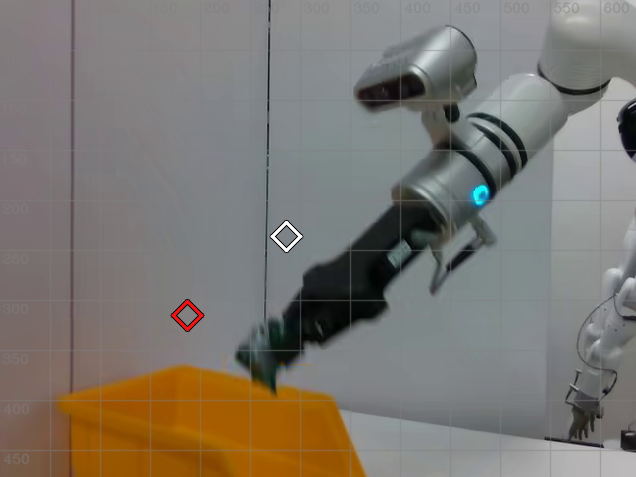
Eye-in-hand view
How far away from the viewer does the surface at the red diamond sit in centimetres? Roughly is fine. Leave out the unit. 71
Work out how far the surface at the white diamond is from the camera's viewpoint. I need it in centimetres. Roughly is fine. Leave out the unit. 90
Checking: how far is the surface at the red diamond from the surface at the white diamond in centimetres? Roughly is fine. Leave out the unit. 23
